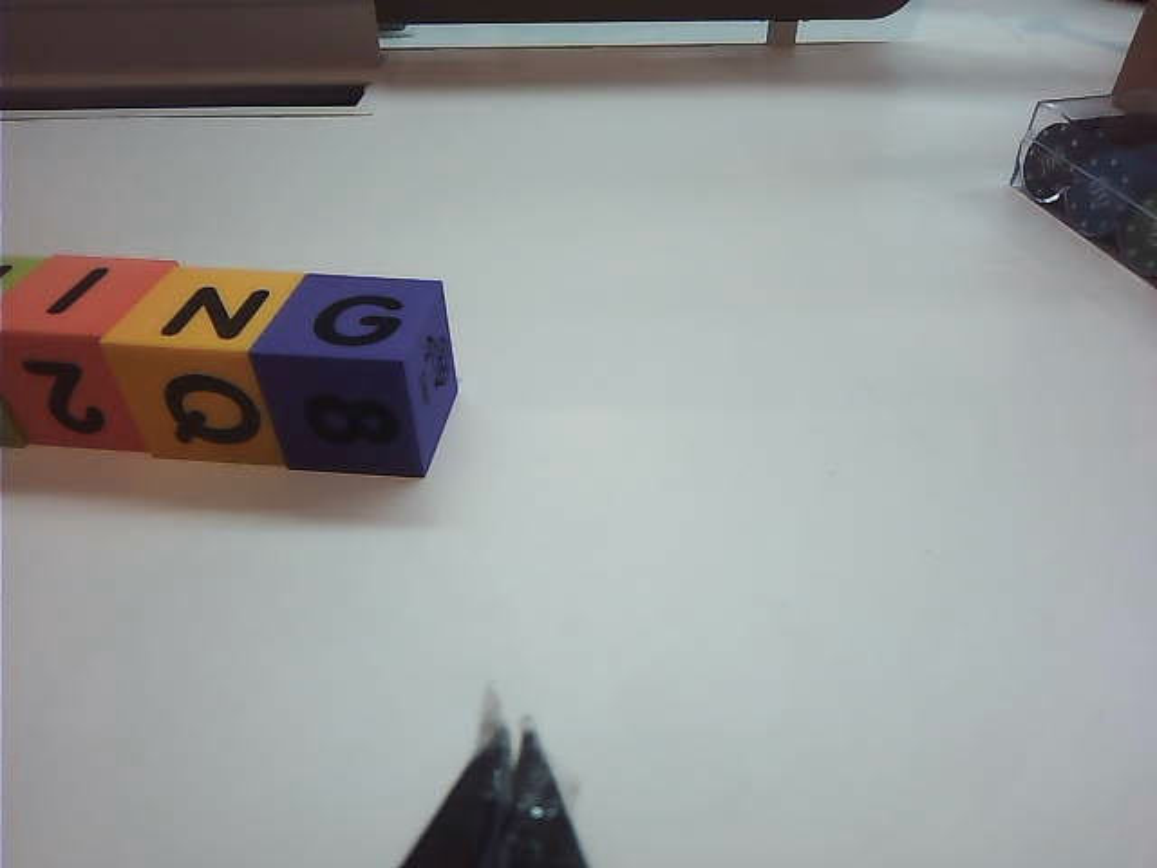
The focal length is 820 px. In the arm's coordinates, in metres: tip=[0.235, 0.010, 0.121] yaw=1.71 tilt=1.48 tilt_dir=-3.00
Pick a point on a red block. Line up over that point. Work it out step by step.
Red block: pixel (58, 384)
Spot straight below the gripper: below the image
Gap right in the image ~ -0.183 m
Gap up in the image ~ 0.182 m
Image right, in the arm's axes = (cos(yaw), sin(yaw)) = (cos(1.71), sin(1.71)) = (-0.139, 0.990)
Image up, in the arm's axes = (-sin(yaw), cos(yaw)) = (-0.990, -0.139)
Move = gap right * image right + gap up * image up = -0.183 * (-0.139, 0.990) + 0.182 * (-0.990, -0.139) = (-0.155, -0.206) m
Target = tip + move = (0.235, 0.010) + (-0.155, -0.206) = (0.080, -0.196) m
Length of the move = sqrt((-0.155)**2 + (-0.206)**2) = 0.258 m
Lined up already (within 0.02 m)? 0.258 >= 0.02, so no
